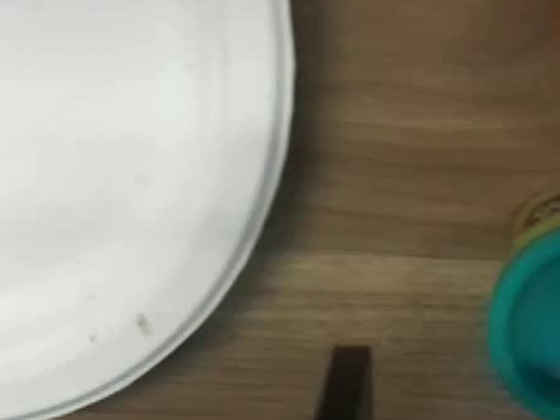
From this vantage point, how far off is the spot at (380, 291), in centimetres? I'd say 26.0 cm.
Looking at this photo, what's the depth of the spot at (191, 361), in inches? 11.0 in, roughly.
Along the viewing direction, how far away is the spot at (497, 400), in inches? I'd say 10.4 in.
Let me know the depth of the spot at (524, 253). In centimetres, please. About 19.5 cm from the camera.
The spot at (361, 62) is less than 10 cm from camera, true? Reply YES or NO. NO
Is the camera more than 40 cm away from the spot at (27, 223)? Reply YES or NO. NO
